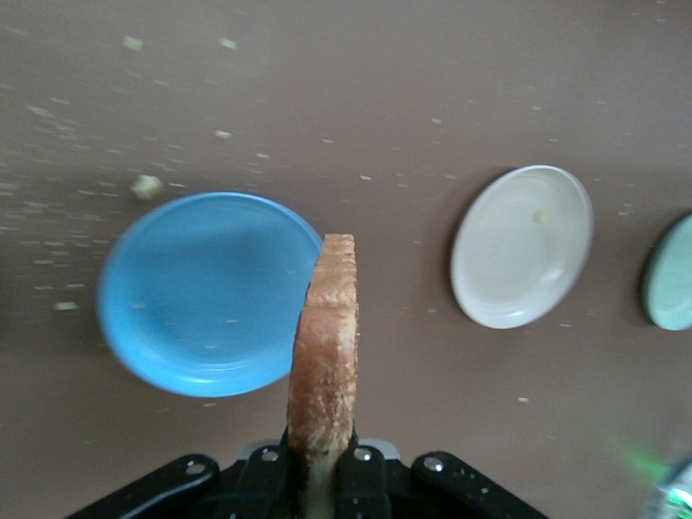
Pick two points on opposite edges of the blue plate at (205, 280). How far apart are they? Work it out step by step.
Real size ≈ 19.3 cm
Edges: (177, 393), (228, 192)
Size in pixels = √((228 − 177)² + (393 − 192)²) = 207 px
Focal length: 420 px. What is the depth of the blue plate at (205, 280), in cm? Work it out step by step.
Depth = focal length × real size ÷ size in pixels = 420 × 19.3 ÷ 207 = 39.2 cm
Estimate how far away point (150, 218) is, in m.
0.33
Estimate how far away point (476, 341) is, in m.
0.54
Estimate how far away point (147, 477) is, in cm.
10.6
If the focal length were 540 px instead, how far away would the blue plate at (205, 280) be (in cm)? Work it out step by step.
Depth = focal length × real size ÷ size in pixels = 540 × 19.3 ÷ 207 = 50.3 cm
